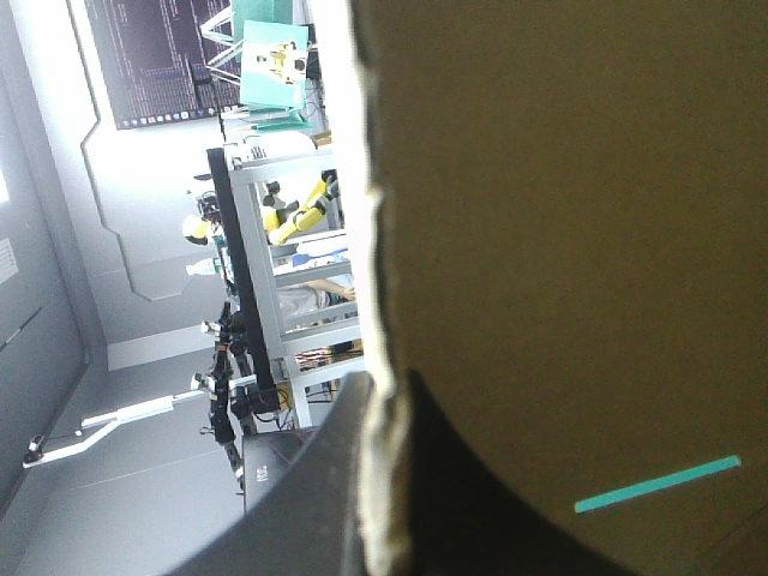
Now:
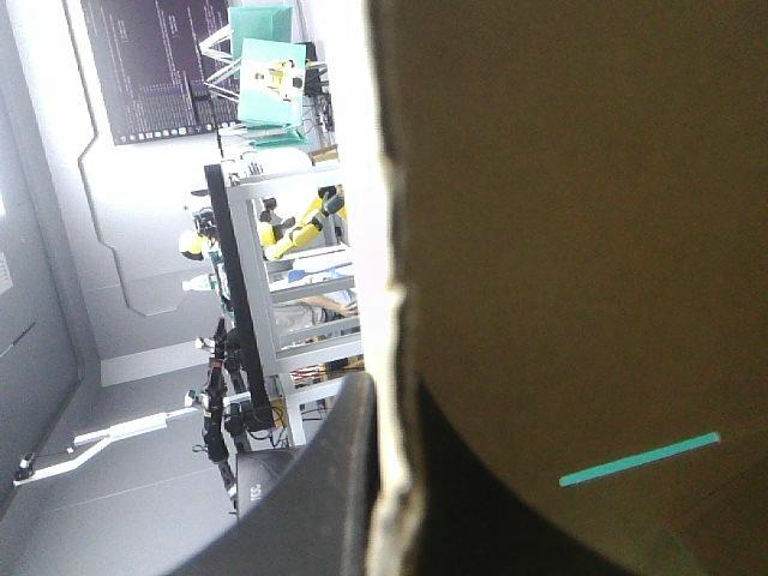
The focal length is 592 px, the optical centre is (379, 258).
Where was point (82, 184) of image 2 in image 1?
[85, 169]
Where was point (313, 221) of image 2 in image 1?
[317, 205]
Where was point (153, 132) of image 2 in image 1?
[155, 116]
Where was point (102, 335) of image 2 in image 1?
[108, 320]
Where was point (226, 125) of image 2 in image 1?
[228, 109]
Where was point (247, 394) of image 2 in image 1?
[253, 377]
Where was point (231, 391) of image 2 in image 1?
[236, 374]
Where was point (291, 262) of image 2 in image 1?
[294, 246]
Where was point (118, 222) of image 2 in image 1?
[122, 207]
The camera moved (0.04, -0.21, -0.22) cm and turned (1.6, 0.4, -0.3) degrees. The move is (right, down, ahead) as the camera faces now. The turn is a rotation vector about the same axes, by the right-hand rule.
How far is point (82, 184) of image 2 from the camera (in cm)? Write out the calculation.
Same point in image 1: (85, 169)
Lens distortion: small
Without the rotation = (85, 169) rotated by (-1.6, -0.4, 0.3) degrees = (81, 184)
Disparity in x = 81 - 82 = -1 px, too small to triangulate
Depth by eye ≈ 548.6 cm
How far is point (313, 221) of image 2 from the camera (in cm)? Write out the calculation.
Same point in image 1: (317, 205)
Lens distortion: small
Without the rotation = (317, 205) rotated by (-1.6, -0.4, 0.3) degrees = (313, 221)
Disparity in x = 313 - 313 = 0 px, too small to triangulate
Depth by eye ≈ 339.5 cm
